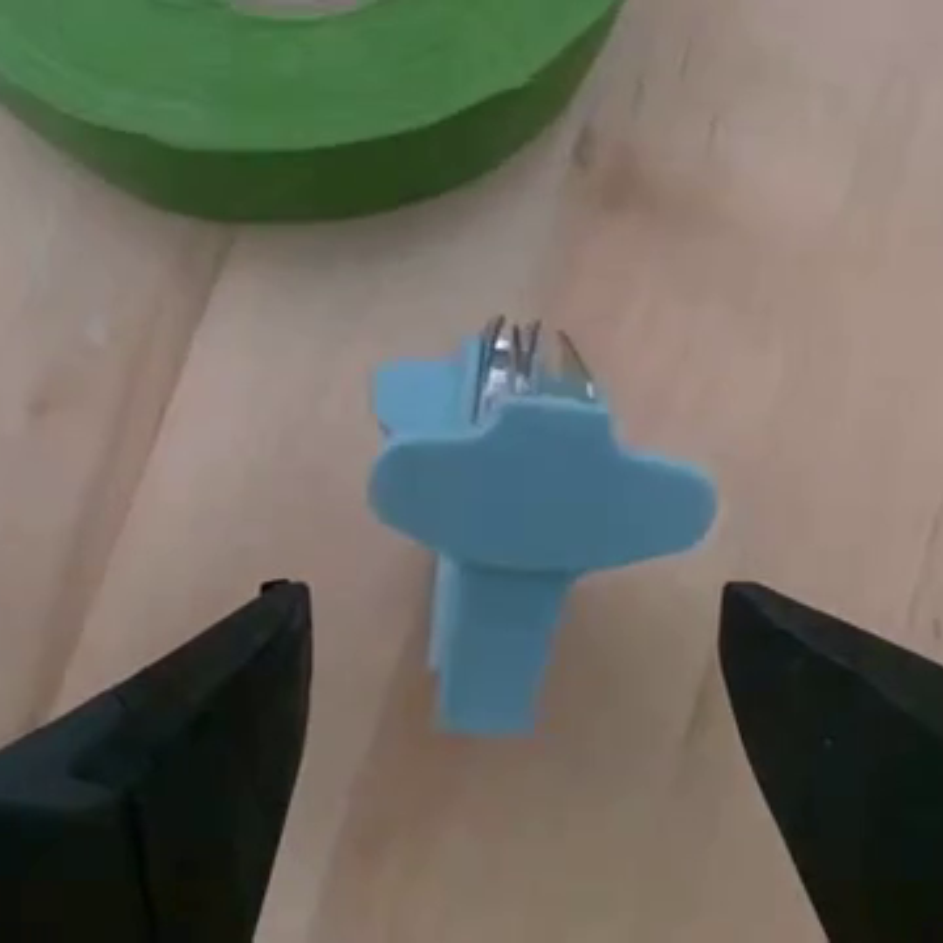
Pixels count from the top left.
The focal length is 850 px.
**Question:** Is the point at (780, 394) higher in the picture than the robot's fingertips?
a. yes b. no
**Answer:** a

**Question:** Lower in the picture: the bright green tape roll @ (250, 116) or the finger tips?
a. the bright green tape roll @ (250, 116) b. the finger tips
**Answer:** b

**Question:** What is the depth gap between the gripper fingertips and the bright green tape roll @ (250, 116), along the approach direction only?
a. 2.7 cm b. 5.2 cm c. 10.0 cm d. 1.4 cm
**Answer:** a

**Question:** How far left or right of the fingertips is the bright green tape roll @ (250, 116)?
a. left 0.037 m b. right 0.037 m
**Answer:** a

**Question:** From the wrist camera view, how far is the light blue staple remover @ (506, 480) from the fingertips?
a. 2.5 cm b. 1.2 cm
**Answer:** a

